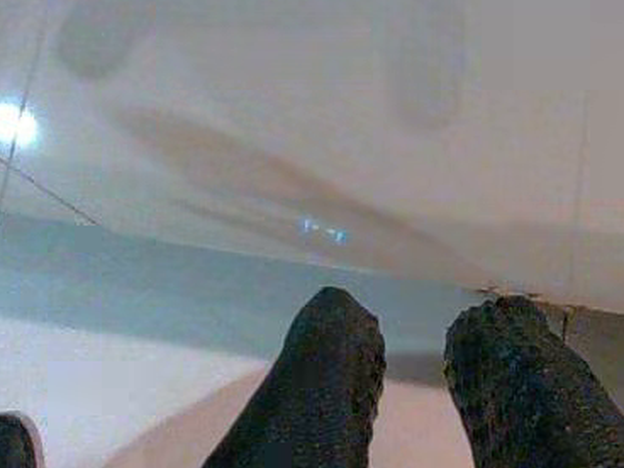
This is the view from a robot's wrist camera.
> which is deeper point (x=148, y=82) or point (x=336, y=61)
point (x=148, y=82)
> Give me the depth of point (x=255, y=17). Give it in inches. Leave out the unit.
8.5
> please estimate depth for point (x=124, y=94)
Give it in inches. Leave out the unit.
12.2
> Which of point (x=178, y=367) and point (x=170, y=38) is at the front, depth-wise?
point (x=170, y=38)
